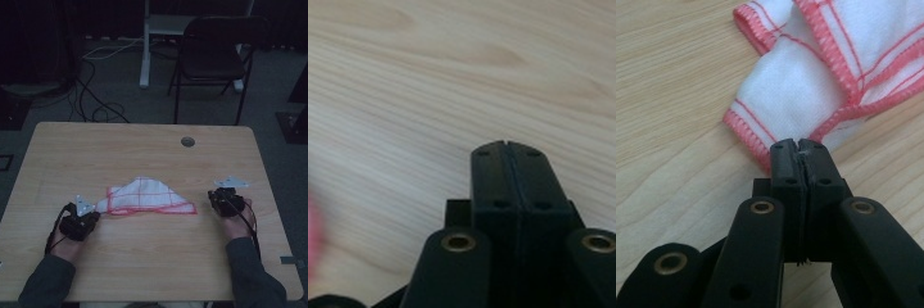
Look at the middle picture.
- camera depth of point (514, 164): 98 millimeters
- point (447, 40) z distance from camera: 169 millimeters
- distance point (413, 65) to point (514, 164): 80 millimeters
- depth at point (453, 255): 70 millimeters
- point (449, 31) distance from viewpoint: 172 millimeters
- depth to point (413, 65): 162 millimeters
